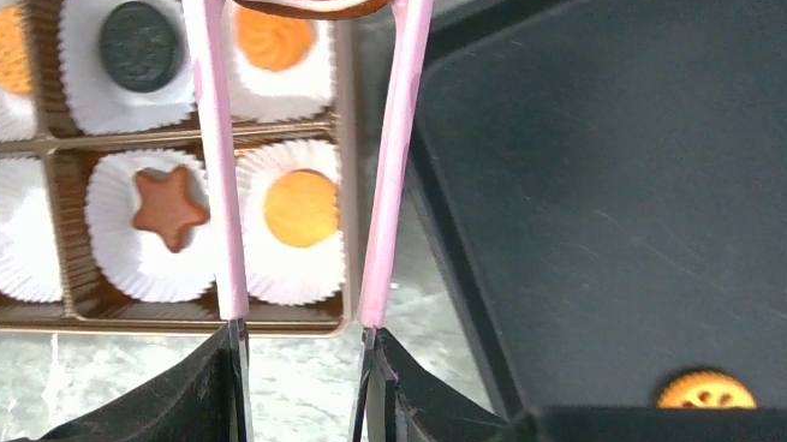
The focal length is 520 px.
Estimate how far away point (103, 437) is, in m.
0.070
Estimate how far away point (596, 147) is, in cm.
25.9
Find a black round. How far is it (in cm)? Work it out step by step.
Pixel: (141, 47)
Edges: (108, 17), (171, 79)
Span in the image = √((171 − 108)² + (79 − 17)²) = 88 px
Real span ≈ 4.8 cm
Depth = focal length × real span ÷ span in the image = 520 × 4.8 ÷ 88 = 28.4 cm
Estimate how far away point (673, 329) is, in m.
0.270
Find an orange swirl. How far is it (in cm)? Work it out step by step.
Pixel: (275, 39)
Edges: (235, 34), (308, 50)
Span in the image = √((308 − 235)² + (50 − 34)²) = 75 px
Real span ≈ 3.9 cm
Depth = focal length × real span ÷ span in the image = 520 × 3.9 ÷ 75 = 27.0 cm
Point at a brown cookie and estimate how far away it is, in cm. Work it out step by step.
Pixel: (168, 213)
Edges: (170, 171), (170, 251)
Span in the image = 251 − 171 = 80 px
Real span ≈ 4.6 cm
Depth = focal length × real span ÷ span in the image = 520 × 4.6 ÷ 80 = 29.9 cm
